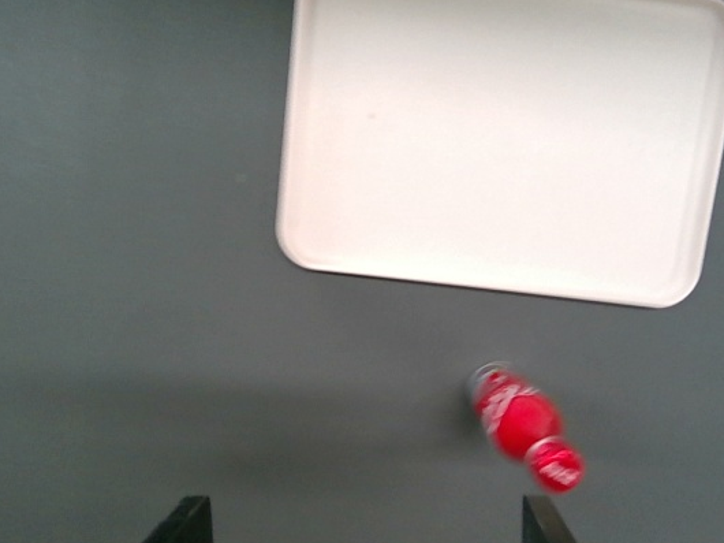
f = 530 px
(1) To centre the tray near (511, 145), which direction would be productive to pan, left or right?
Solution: right
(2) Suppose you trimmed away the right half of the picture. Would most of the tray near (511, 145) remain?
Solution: no
